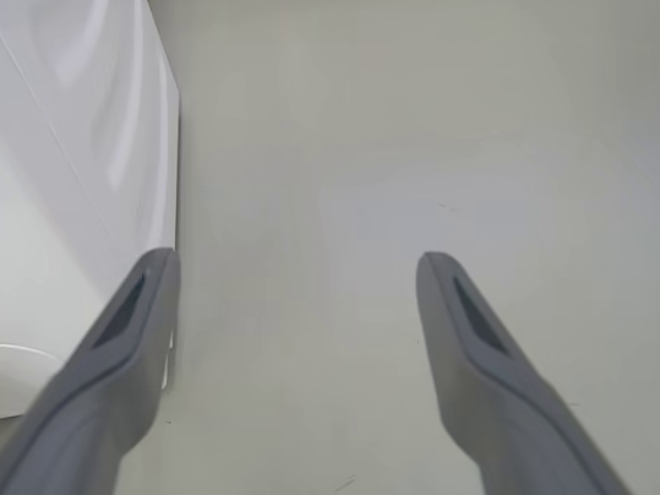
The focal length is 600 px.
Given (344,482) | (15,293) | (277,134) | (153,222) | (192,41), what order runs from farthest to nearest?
(192,41)
(277,134)
(153,222)
(344,482)
(15,293)

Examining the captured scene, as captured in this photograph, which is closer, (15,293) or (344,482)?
(15,293)

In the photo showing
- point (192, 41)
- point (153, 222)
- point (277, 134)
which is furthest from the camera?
point (192, 41)

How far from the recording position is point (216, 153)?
0.640m

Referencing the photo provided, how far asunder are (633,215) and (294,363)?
30.7 centimetres

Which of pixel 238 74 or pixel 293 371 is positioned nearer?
pixel 293 371

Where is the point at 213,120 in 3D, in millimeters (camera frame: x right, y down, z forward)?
(-134, -147, 676)

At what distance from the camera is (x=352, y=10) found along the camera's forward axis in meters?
0.787

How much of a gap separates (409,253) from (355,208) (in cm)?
7.3

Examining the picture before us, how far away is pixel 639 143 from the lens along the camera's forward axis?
1.874ft

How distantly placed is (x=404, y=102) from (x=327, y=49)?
0.148 meters

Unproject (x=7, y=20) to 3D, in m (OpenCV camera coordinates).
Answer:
(-0.162, -0.114, 0.277)

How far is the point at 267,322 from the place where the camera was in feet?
1.653

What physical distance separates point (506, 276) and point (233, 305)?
226 mm

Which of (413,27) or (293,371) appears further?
(413,27)

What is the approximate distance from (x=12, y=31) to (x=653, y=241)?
48.5 centimetres

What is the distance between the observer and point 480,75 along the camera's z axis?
66.8 cm

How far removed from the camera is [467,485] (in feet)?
1.342

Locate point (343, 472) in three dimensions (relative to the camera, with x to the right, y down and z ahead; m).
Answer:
(0.008, 0.147, 0.424)

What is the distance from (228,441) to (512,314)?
23.1 cm

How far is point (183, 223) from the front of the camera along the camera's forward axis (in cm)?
58.2

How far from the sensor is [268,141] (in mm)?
642

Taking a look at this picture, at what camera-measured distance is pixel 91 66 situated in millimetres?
391
